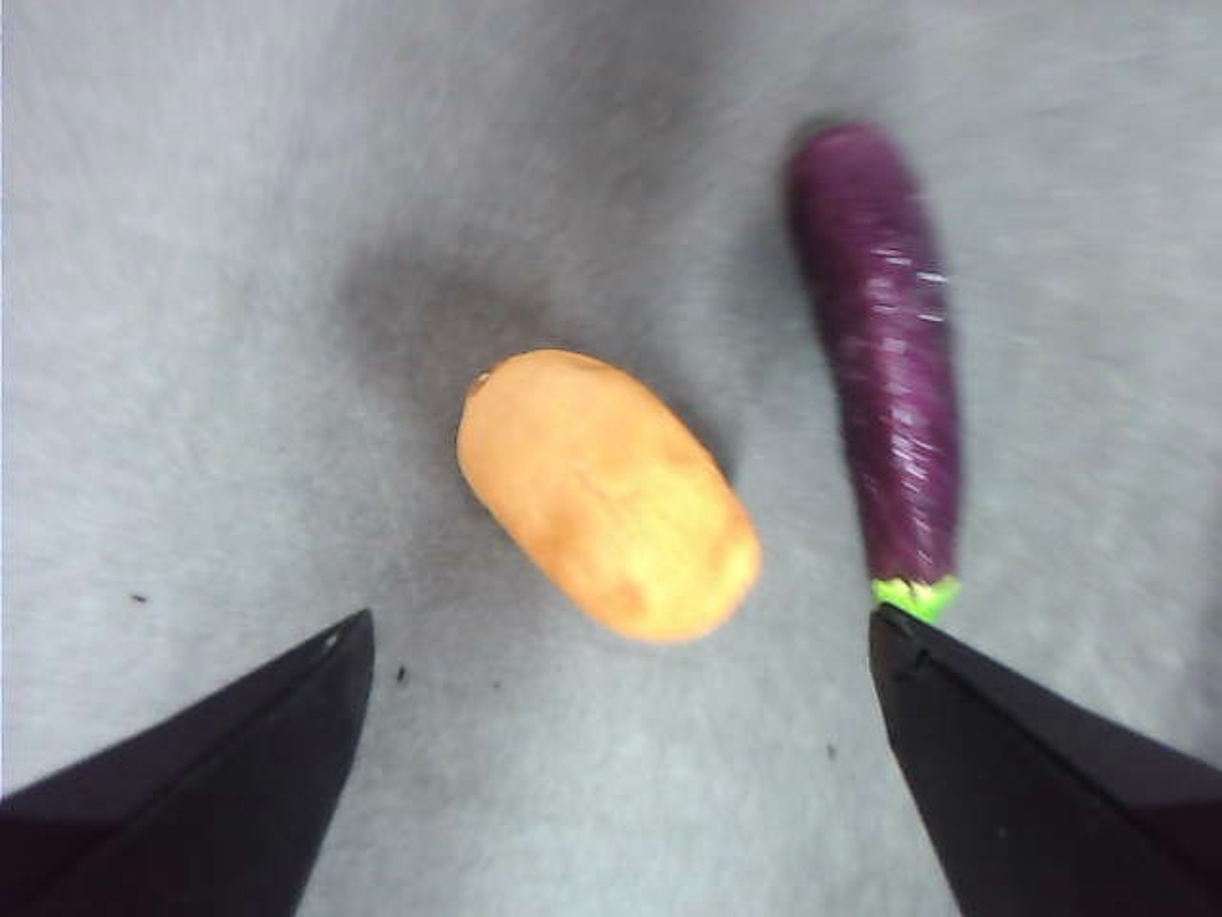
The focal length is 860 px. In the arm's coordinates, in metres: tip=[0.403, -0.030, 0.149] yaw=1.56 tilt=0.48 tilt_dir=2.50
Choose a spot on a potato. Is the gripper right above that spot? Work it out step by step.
Potato: pixel (608, 491)
Going straight down, the gripper lands at: (494, 556)
Gap right in the image ≈ 0.021 m
Gap up in the image ≈ 0.020 m
Image right, in the arm's axes = (cos(yaw), sin(yaw)) = (cos(1.56), sin(1.56)) = (0.011, 1.000)
Image up, in the arm's axes = (-sin(yaw), cos(yaw)) = (-1.000, 0.011)
Move = gap right × image right + gap up × image up = 0.021 × (0.011, 1.000) + 0.020 × (-1.000, 0.011) = (-0.020, 0.021) m
Target = tip + move = (0.403, -0.030) + (-0.020, 0.021) = (0.383, -0.009) m
Length of the move = √((-0.020)² + 0.021²) = 0.029 m
Lined up (within 0.02 m)? 0.029 ≥ 0.02, so no
